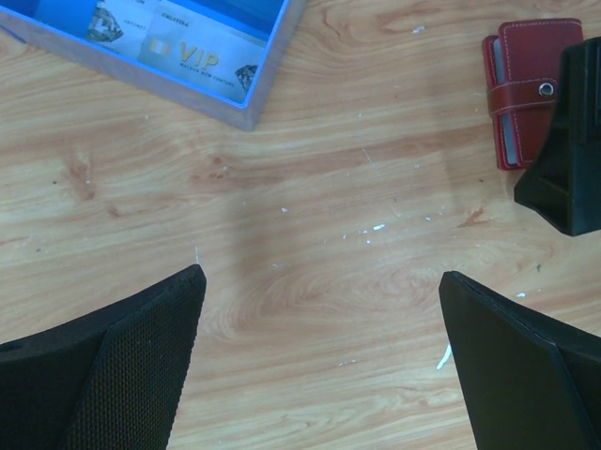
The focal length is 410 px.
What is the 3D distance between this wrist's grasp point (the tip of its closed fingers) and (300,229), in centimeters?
14.6

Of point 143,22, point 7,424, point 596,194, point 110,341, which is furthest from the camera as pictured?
point 143,22

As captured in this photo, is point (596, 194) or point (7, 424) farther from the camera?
point (596, 194)

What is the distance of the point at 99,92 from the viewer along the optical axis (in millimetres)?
285

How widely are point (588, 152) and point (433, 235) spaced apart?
0.392ft

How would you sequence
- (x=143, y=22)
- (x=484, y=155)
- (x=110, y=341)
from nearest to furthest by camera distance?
(x=110, y=341)
(x=143, y=22)
(x=484, y=155)

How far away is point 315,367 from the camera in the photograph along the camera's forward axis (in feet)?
0.960

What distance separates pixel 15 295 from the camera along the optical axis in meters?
0.280

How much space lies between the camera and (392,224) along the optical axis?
0.298 metres

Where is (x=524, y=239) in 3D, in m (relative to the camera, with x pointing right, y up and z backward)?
(0.175, -0.011, -0.304)

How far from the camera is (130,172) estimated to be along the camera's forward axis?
0.286 m

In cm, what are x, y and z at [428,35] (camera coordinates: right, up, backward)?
(9.7, 14.4, -30.1)

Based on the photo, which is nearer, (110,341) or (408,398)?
(110,341)

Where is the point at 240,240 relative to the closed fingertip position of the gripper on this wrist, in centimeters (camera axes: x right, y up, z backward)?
(-5.0, 0.9, -14.2)

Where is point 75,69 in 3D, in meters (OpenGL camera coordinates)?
(-0.153, 0.106, -0.284)

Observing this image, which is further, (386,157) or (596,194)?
(386,157)

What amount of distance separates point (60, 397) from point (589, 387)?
9.0 centimetres

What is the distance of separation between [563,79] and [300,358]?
0.782 ft

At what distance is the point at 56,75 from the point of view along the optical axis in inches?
11.15

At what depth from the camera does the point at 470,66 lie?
30.3cm

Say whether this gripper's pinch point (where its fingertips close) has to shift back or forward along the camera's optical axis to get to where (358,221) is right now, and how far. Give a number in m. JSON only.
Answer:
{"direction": "forward", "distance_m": 0.147}

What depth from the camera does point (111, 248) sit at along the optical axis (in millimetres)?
285

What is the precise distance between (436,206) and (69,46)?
258 millimetres

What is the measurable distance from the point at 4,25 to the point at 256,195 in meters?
0.179

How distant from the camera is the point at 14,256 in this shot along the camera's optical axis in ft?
0.921

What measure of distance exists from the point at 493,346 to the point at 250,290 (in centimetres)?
20.8

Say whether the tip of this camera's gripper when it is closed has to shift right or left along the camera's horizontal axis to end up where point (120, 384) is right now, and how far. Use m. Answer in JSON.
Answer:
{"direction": "left", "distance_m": 0.048}
